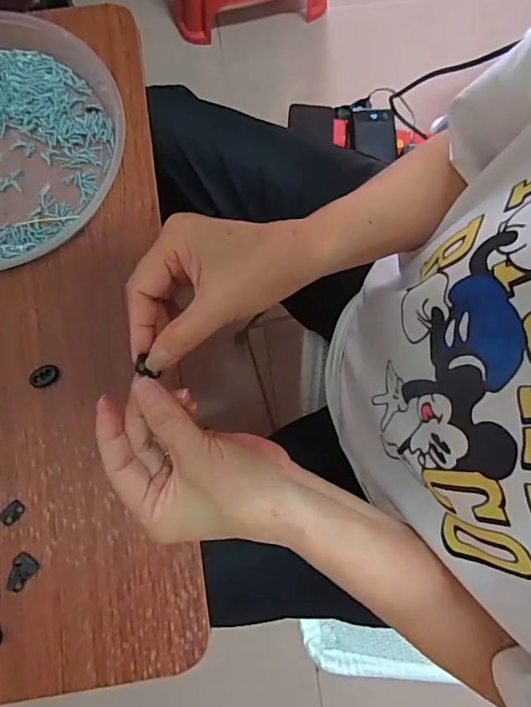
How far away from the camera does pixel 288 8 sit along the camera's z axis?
1.033 m

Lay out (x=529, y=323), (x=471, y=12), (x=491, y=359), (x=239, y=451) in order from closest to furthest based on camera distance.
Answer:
(x=529, y=323), (x=491, y=359), (x=239, y=451), (x=471, y=12)

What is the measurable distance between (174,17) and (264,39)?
0.206m

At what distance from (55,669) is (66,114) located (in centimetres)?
44.6

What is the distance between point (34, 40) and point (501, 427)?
0.481m

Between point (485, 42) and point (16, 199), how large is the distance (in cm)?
128.0

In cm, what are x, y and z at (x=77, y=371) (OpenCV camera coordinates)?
(-15.6, 1.3, 39.1)

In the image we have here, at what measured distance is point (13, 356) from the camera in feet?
1.268

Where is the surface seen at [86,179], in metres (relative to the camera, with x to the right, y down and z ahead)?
(-0.158, -0.154, 0.407)

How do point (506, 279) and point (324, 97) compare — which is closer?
point (506, 279)

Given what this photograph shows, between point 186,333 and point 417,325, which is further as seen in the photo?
point 417,325

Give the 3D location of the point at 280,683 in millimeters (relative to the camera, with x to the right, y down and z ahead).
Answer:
(31, 797, 1226)

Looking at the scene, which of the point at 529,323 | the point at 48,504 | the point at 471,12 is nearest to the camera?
the point at 529,323

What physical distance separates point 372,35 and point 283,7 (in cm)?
23.6

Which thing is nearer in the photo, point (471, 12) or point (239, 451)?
point (239, 451)

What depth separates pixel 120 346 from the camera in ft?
1.301

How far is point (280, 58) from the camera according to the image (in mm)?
1111

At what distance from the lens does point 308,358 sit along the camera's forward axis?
55.8cm

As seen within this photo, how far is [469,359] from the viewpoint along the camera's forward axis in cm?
26.6

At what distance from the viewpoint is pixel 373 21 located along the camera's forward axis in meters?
1.100

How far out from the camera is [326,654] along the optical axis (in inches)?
22.89

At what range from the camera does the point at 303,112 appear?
792 millimetres

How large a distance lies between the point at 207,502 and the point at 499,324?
0.584ft
